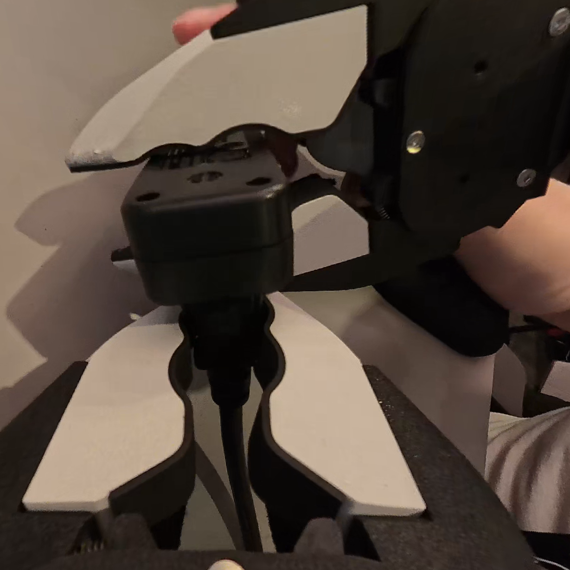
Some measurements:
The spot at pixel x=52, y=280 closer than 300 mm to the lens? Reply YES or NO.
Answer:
YES
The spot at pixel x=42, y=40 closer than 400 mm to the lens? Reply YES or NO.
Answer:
YES
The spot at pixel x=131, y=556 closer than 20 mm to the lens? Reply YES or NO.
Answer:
NO
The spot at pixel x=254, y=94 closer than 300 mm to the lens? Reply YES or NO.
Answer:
YES
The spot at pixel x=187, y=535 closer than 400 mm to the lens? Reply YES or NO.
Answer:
YES
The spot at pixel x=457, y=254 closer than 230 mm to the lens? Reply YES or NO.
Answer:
NO
